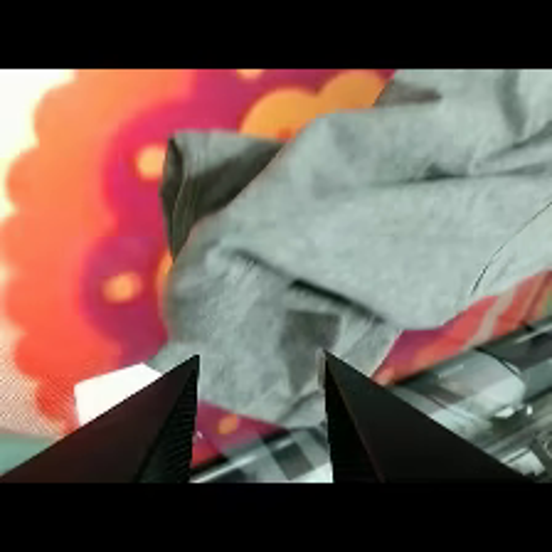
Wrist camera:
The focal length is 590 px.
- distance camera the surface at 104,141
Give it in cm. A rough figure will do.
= 24
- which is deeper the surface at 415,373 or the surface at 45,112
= surface at 415,373
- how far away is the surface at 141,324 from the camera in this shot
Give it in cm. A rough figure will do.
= 29
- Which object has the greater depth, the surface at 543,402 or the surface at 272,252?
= surface at 543,402
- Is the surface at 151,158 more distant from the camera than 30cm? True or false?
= false
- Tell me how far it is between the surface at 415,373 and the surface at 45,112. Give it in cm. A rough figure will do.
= 36
